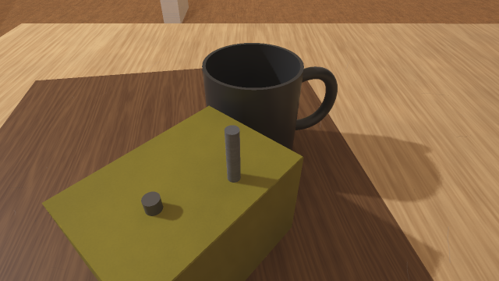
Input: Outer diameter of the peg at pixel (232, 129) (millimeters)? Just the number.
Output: 7
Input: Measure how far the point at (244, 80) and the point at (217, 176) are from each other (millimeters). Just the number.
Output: 133
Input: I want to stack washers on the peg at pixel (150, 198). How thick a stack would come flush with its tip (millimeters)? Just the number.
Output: 7
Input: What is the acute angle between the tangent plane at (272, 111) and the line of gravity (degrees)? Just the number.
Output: 0
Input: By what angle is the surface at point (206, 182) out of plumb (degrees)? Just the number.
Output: 90
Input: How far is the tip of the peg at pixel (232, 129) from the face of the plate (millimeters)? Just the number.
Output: 32
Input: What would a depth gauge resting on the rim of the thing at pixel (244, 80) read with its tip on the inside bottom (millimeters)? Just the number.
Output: 82
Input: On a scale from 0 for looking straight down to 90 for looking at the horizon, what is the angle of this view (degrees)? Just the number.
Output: 49
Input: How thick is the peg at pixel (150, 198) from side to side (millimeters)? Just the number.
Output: 8
